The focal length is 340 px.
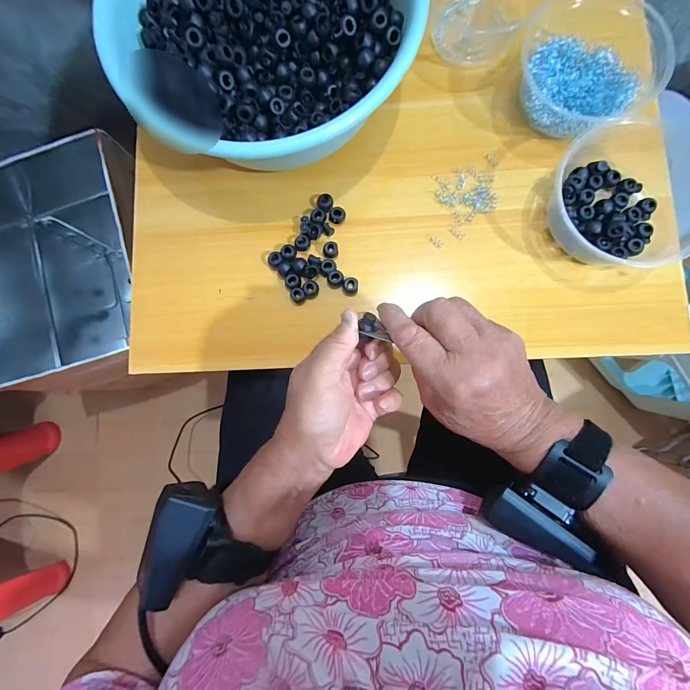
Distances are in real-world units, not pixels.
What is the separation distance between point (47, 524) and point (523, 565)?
3.903 feet

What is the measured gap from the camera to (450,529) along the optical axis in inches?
10.05

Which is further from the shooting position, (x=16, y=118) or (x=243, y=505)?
(x=16, y=118)

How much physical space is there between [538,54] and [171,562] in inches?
21.90

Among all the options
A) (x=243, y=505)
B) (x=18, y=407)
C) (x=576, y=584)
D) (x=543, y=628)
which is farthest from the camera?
(x=18, y=407)

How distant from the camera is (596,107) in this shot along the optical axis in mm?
337

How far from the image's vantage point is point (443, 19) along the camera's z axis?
38.2 centimetres

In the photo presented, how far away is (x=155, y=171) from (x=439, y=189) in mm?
337

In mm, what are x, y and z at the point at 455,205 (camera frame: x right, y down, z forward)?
(122, -153, 369)

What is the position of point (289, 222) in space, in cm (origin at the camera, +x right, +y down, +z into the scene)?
(-6.3, -14.0, 38.3)

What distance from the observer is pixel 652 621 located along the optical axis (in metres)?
0.170

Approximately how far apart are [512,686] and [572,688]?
24 mm

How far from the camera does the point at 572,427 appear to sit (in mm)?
231

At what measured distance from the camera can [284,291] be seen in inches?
14.70

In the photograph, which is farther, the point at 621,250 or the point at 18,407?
the point at 18,407

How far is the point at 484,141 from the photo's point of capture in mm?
378

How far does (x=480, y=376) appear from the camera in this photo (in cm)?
20.5

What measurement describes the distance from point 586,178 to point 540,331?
0.163m

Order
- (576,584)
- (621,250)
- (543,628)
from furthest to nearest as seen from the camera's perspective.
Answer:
(621,250) > (576,584) > (543,628)

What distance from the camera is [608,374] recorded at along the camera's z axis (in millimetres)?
801

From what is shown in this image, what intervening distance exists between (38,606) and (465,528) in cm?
108.0

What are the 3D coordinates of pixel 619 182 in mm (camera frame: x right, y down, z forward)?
(288, -171, 352)
